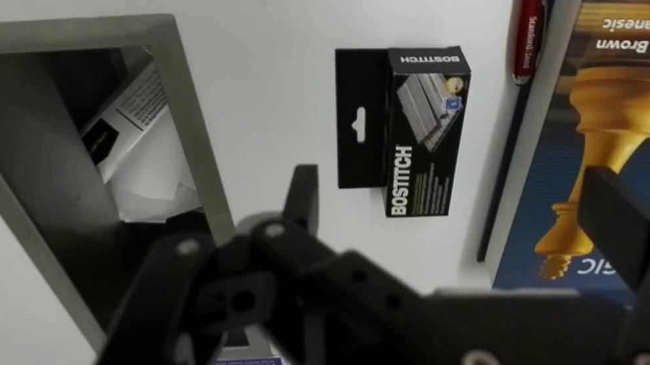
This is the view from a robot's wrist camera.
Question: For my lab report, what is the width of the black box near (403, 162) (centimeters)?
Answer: I'd say 7.8 centimeters.

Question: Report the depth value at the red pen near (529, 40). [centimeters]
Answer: Roughly 27.3 centimeters from the viewpoint.

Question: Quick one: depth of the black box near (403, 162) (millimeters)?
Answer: Looks like 298 millimeters.

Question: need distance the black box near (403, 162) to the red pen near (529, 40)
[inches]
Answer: Around 4.0 inches, point to point.

